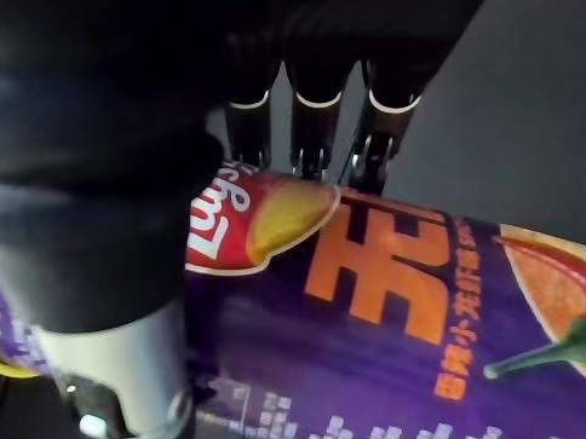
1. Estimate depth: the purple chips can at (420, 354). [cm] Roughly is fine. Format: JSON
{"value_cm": 9}
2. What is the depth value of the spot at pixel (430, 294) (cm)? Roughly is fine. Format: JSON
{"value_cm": 10}
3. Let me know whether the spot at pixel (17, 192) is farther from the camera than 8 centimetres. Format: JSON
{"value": false}
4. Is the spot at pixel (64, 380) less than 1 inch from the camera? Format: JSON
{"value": false}
